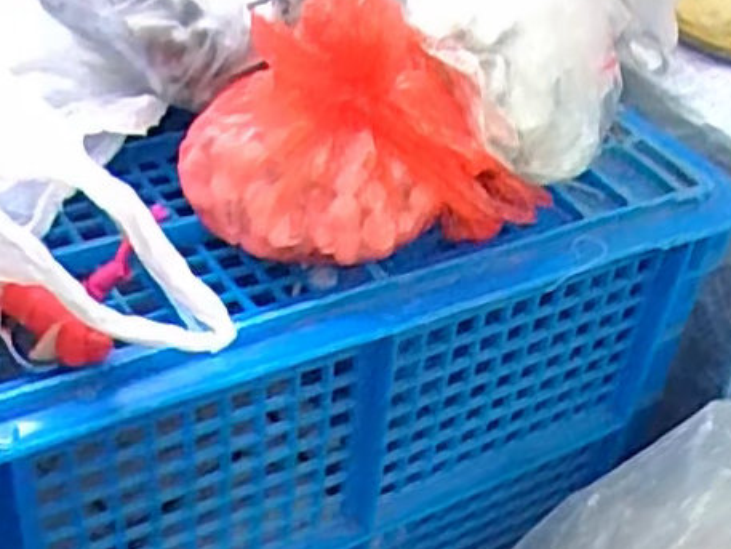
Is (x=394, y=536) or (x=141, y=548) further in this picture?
(x=394, y=536)

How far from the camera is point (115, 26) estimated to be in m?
0.56

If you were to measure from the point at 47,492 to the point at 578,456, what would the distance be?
0.35 meters

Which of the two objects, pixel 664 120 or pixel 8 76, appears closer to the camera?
pixel 8 76

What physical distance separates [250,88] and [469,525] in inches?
11.74

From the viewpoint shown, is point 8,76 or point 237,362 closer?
point 237,362

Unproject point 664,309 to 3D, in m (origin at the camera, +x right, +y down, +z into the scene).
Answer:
(0.168, 0.020, 0.586)

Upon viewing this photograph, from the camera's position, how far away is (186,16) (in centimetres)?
54.2

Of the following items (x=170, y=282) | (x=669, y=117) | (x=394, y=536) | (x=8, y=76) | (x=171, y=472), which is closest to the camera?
(x=170, y=282)

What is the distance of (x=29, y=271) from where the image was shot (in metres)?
0.41

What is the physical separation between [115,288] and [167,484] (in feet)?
0.30

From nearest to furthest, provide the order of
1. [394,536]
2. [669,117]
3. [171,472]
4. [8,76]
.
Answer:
1. [171,472]
2. [8,76]
3. [394,536]
4. [669,117]

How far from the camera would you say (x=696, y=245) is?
56.0 cm

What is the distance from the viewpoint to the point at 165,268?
410mm

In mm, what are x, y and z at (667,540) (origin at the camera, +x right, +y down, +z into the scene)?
(152, 133, 521)

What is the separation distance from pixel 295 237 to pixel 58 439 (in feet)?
0.44

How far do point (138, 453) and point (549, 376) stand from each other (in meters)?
0.24

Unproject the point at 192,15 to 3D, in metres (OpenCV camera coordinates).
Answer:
(-0.090, -0.134, 0.539)

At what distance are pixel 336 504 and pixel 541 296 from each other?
151 millimetres

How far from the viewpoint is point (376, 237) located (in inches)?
18.60

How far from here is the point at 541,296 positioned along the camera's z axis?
0.53 metres

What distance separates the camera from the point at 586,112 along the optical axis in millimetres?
532

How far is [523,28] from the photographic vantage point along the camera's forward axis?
50.8cm
